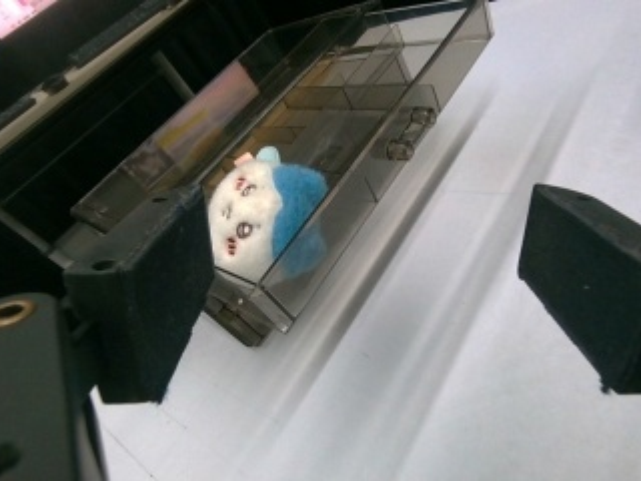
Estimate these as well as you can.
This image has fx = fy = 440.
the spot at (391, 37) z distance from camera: 29.9 centimeters
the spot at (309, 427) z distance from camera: 22.5 centimeters
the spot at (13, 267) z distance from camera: 134.9 centimeters
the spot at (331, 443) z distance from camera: 21.4 centimeters
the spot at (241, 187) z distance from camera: 21.1 centimeters
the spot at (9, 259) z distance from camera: 133.9 centimeters
